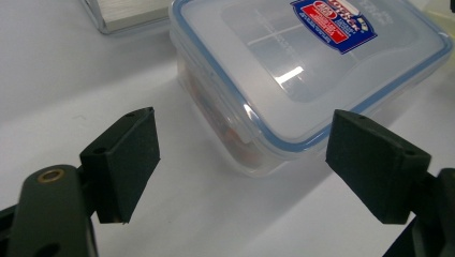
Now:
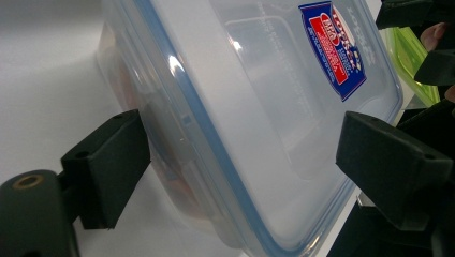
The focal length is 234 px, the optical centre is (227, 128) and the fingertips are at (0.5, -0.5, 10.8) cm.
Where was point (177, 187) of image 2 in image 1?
[229, 137]
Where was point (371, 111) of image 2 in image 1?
[390, 61]
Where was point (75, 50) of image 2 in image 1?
[167, 76]
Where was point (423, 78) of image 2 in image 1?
out of view
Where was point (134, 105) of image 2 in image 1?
[197, 92]
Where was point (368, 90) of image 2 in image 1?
[382, 44]
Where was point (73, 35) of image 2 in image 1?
[165, 68]
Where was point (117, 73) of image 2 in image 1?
[187, 78]
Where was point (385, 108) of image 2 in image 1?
[419, 56]
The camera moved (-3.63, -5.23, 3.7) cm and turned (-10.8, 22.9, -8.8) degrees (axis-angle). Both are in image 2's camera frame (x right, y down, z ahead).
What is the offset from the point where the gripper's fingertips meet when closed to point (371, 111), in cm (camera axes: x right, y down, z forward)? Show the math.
In image 1: (390, 61)
Lens distortion: small
With the camera's turn undone = (390, 61) rotated by (10.8, -22.9, 8.8) degrees = (292, 43)
Shift in x = 292 - 371 = -79 px
Pixels from centre = 292 - 227 = 65 px
Depth = (focal length * move right - pixels from centre * move ahead) / shift = (234 * (-3.63) - 65 * 3.7) / (-79) = (-849.42 - 240.5) / (-79) = -1089.92 / (-79) = 13.8 cm
Right of the camera = (x - centre x) * depth / focal length = (371 - 227) * 13.8 / 234 = 8.5 cm
Down from the camera = (y - centre y) * depth / focal length = (111 - 128) * 13.8 / 234 = -1.0 cm
Offset = (right, down, depth) - fingertips = (8.5, -1.0, 13.8) - (0.5, -0.5, 10.8) = (8.0, -0.5, 3.0) cm
Would closing now pinch that exact spot? no
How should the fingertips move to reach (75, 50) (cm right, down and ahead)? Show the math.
In image 1: (167, 76)
Lens distortion: small
With the camera's turn undone = (167, 76) rotated by (10.8, -22.9, 8.8) degrees = (55, -11)
Shift in y = -11 - 50 = -61 px
Pixels from centre = -11 - 128 = -139 px
Depth = (focal length * move down - pixels from centre * move ahead) / shift = (234 * (-5.23) - (-139) * 3.7) / (-61) = (-1223.82 - (-514.3)) / (-61) = -709.52 / (-61) = 11.6 cm
Right of the camera = (x - centre x) * depth / focal length = (75 - 227) * 11.6 / 234 = -7.5 cm
Down from the camera = (y - centre y) * depth / focal length = (50 - 128) * 11.6 / 234 = -3.9 cm
Offset = (right, down, depth) - fingertips = (-7.5, -3.9, 11.6) - (0.5, -0.5, 10.8) = (-8.0, -3.4, 0.8) cm
Would closing now pinch that exact spot? no
